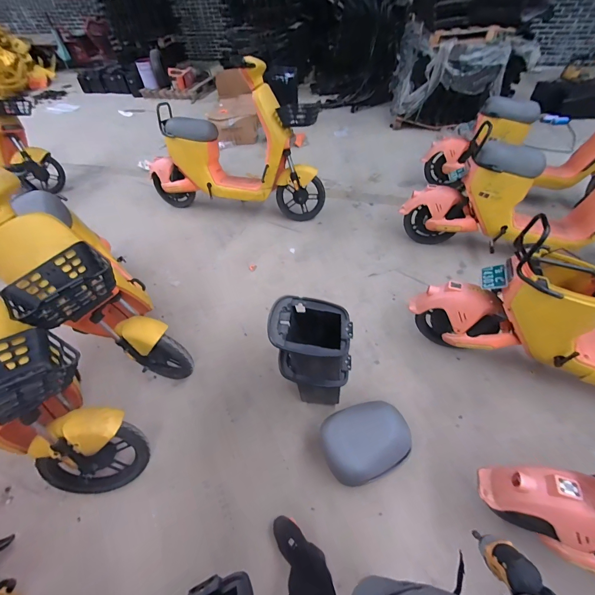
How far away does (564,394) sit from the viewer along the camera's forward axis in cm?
138.7

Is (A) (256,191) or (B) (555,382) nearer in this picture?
(B) (555,382)

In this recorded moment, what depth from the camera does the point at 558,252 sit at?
1.200 meters

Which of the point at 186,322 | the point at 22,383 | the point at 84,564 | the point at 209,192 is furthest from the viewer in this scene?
the point at 209,192

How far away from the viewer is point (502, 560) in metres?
0.540

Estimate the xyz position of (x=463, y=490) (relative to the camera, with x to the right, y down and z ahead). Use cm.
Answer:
(62.7, 73.1, 111.6)

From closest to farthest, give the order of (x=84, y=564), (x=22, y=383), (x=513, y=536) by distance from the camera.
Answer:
(x=22, y=383)
(x=513, y=536)
(x=84, y=564)

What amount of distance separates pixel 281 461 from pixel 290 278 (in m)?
1.170

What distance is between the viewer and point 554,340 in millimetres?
1221

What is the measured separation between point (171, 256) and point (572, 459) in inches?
103.61

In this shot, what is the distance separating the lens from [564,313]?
109.9 centimetres

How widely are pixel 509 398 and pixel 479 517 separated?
1.938ft

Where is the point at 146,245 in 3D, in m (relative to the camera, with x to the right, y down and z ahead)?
(-1.276, -0.440, 2.489)

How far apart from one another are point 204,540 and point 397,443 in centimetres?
88.0

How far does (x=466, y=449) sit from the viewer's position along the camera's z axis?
1.303 m

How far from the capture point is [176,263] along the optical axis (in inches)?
89.79

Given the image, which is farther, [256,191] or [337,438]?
[256,191]

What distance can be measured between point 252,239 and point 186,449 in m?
1.513

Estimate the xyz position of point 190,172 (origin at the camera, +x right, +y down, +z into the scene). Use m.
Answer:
(-0.882, -1.032, 2.431)

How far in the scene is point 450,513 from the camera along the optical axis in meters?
1.108

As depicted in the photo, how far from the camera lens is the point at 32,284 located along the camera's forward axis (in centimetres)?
108.0

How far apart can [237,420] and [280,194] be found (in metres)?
1.823
